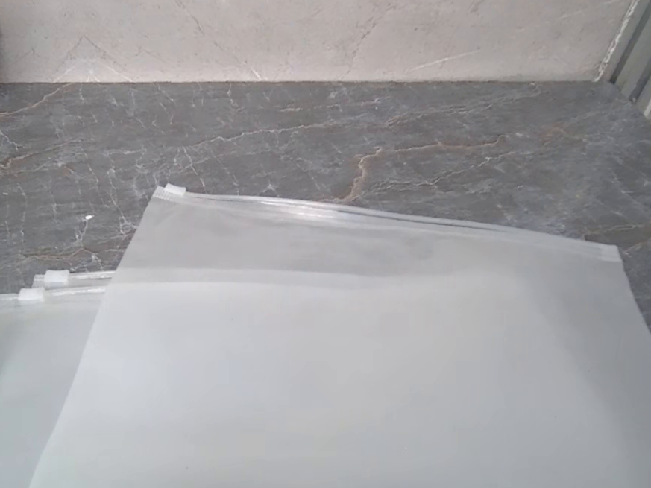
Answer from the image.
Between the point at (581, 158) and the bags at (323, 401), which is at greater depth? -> the point at (581, 158)
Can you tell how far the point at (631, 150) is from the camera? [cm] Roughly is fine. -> approximately 36 cm
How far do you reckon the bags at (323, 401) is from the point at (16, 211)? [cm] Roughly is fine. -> approximately 20 cm
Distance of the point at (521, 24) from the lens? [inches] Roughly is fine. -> approximately 17 in
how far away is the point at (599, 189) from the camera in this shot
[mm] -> approximately 328 mm
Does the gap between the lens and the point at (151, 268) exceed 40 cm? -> nope
